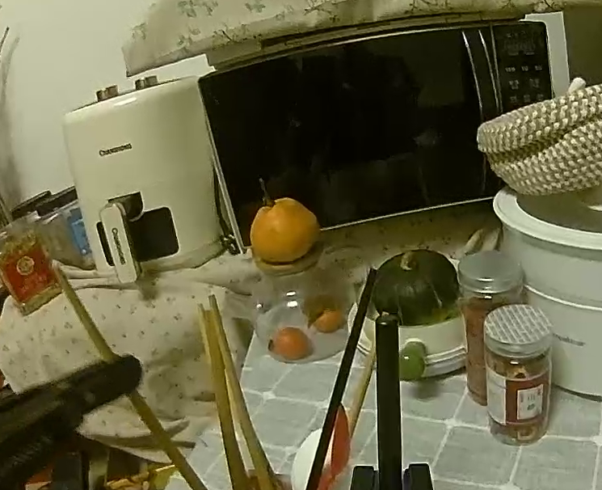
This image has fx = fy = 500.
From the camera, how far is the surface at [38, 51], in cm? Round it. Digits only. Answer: 88
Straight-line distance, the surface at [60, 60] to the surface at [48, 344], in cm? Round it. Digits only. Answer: 56
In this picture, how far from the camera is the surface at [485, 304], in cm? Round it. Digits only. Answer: 41
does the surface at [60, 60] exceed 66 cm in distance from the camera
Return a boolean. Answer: true
